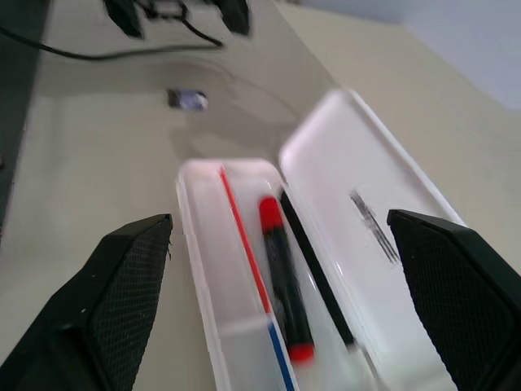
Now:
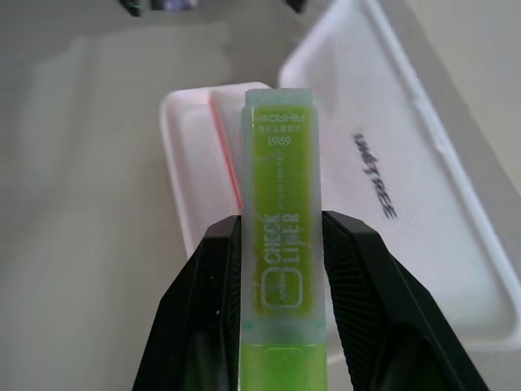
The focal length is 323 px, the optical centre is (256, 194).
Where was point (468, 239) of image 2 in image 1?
hidden
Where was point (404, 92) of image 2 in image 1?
[387, 153]
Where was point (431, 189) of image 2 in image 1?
hidden
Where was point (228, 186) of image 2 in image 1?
[238, 243]
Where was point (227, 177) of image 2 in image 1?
[237, 236]
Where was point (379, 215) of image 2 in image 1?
[382, 259]
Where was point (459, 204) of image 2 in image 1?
hidden
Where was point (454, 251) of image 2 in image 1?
hidden
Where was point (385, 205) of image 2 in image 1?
[386, 249]
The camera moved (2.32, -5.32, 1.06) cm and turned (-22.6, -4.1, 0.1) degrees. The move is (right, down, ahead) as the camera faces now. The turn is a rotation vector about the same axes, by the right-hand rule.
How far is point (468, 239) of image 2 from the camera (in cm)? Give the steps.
In image 1: hidden, so can't triangulate
Depth by eye ≈ 15.5 cm
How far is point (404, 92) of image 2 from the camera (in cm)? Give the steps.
In image 1: (387, 153)
Lens distortion: small
Without the rotation = (387, 153) rotated by (22.6, 4.1, -0.1) degrees = (437, 4)
Shift in y = 4 − 92 = -88 px
Pixels from centre = 4 − 194 = -190 px
Depth = (focal length × move down − pixels from centre × move ahead) ÷ shift = (323 × (-5.32) − (-190) × 1.06) ÷ (-88) = (-1718.36 − (-201.4)) ÷ (-88) = -1516.96 ÷ (-88) = 17.2 cm
